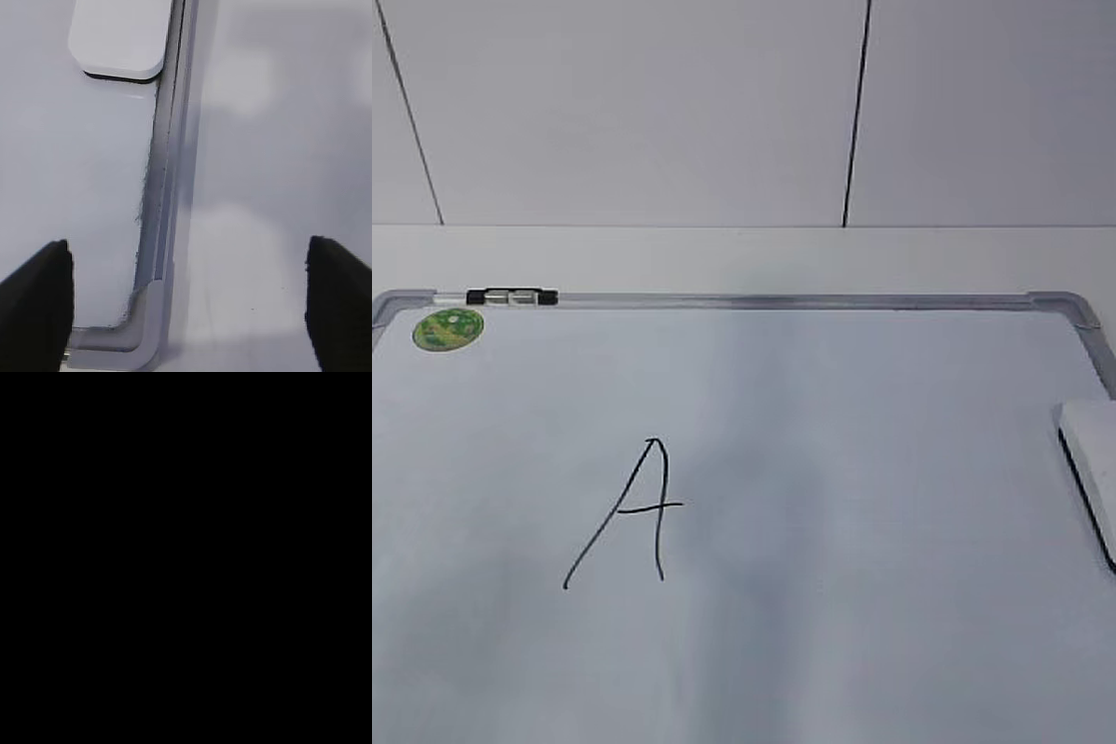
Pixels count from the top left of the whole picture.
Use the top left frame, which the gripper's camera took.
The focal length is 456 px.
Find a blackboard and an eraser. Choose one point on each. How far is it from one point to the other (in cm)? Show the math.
Blackboard: at (163, 180), depth: about 28.6 cm
Eraser: at (124, 17), depth: about 30.2 cm
Gap in the image plane: about 11.1 cm
Depth gap = 30.2 - 28.6 = 1.6 cm
Distance = sqrt(gap in the image plane^2 + depth gap^2) = sqrt(11.1^2 + 1.6^2) = 11.2 cm
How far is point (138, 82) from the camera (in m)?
0.313
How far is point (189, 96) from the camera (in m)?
0.317
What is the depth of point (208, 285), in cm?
27.3
